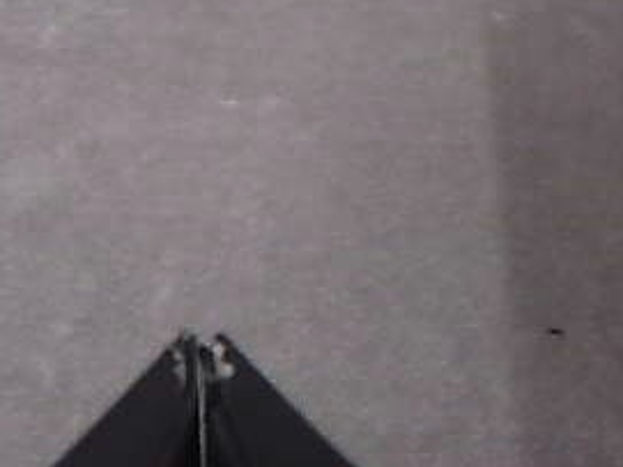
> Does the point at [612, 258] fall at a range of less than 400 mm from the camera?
yes
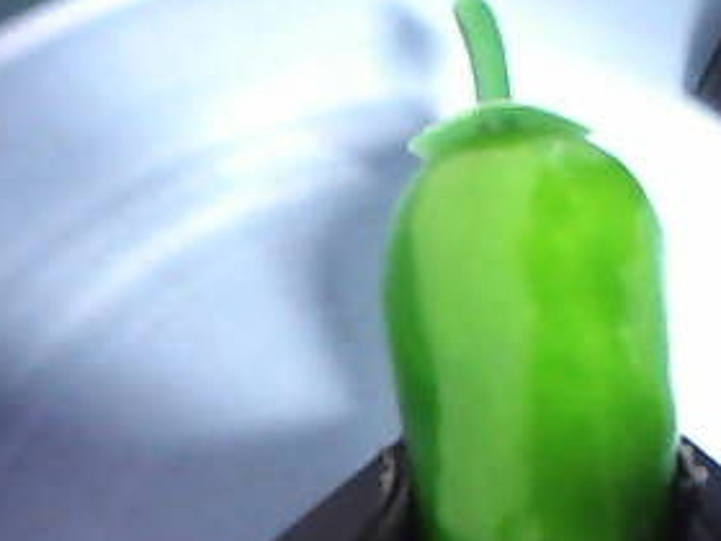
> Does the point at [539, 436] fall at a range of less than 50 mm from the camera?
no
